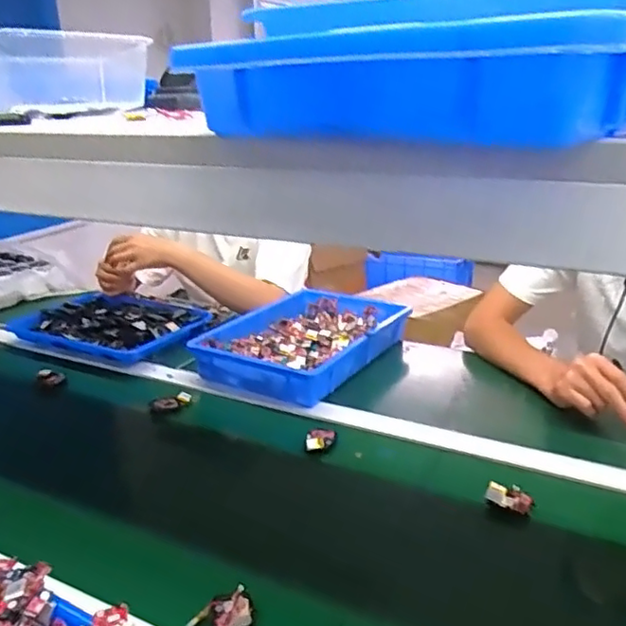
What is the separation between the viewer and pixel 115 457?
107.8 cm

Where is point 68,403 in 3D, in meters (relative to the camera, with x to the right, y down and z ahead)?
(-0.411, 0.153, 1.020)

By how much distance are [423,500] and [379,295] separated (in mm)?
1851

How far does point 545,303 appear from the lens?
64.25 inches

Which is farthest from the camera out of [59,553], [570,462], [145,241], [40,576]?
[145,241]

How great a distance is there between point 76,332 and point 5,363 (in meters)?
0.129

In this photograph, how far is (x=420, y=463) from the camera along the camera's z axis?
0.792 metres

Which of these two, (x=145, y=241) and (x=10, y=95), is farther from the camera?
(x=145, y=241)

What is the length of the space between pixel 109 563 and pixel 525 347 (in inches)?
31.13

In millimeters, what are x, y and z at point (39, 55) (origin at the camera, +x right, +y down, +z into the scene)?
(-252, -237, 575)

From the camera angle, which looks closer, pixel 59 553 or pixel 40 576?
pixel 40 576

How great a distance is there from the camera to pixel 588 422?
2.809ft

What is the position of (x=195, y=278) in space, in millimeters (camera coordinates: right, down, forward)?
(-221, -63, 1154)

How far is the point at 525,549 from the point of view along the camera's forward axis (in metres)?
0.773

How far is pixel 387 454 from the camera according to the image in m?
0.796

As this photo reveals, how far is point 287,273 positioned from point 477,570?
0.672 m

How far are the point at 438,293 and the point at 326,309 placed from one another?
146.0cm

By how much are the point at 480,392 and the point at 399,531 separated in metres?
0.258

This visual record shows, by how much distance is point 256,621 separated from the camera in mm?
528

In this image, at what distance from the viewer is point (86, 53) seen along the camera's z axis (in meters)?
0.633

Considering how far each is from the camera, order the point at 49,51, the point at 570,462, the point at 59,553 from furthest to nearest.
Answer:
1. the point at 59,553
2. the point at 570,462
3. the point at 49,51

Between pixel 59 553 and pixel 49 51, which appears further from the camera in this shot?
pixel 59 553

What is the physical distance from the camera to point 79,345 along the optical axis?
40.59 inches
